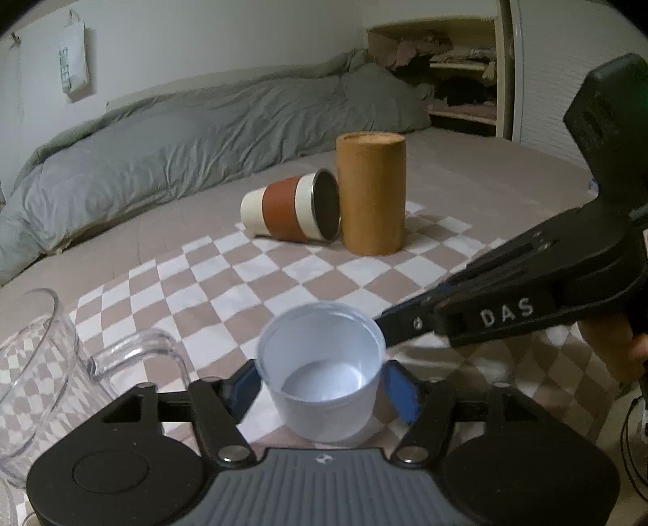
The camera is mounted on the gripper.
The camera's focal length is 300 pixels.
Compute the depth of the grey duvet at pixel [182, 134] in camera coordinates. Measure in millimetres. Tell me briefly.
Roughly 802 millimeters.

I'd like to know the distance between the spot at [365, 417] and the spot at [246, 56]. Measure in millimetres. Answer in a sentence.
I get 1493 millimeters.

What's the range from the camera to the tall tan cylinder at pixel [371, 198], in millimetres? Tell me briefly.
272 millimeters.

Camera distance of the checkered cloth at pixel [251, 291], in millimetres? Answer in a sentence.
Its depth is about 278 millimeters.

